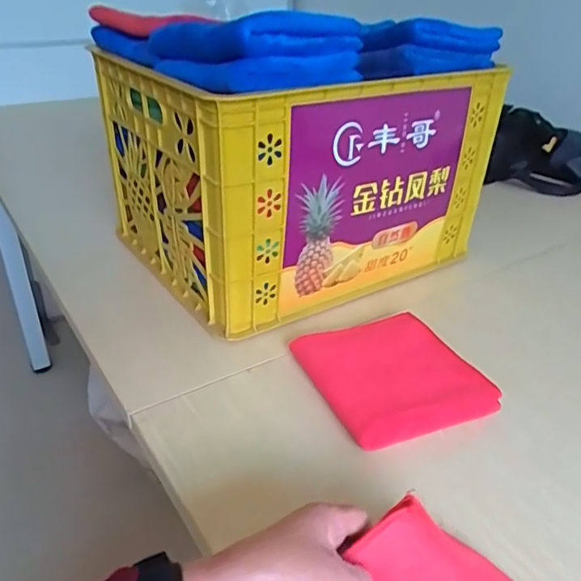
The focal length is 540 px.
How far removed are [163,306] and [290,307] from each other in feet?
0.590

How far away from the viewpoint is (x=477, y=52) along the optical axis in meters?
0.772

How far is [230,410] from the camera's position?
57.8cm

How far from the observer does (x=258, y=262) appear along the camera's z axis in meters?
0.647

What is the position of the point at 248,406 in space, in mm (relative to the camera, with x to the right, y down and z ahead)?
(-46, 125, 586)

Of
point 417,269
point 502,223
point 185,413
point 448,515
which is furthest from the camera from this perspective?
point 502,223

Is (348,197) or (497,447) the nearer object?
(497,447)

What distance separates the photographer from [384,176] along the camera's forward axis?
70.3cm

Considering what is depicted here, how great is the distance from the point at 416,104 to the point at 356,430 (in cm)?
42.0

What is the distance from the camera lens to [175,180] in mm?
680

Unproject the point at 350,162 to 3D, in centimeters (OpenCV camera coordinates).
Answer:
(7.3, -15.6, 66.0)

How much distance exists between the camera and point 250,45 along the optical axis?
0.545m

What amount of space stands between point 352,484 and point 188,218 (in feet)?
1.215

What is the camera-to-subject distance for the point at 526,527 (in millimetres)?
459

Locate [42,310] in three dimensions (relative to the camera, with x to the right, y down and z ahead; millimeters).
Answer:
(-988, 79, 2167)

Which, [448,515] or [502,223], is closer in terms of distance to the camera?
[448,515]

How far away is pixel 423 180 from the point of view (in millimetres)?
755

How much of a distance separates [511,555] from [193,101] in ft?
1.676

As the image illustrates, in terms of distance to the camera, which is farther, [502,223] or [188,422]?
[502,223]

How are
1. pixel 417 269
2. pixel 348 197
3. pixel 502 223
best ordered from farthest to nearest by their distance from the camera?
pixel 502 223 > pixel 417 269 > pixel 348 197

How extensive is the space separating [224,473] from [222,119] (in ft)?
1.135

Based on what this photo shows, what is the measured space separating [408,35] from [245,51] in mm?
287

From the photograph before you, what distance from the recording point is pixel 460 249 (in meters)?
0.917
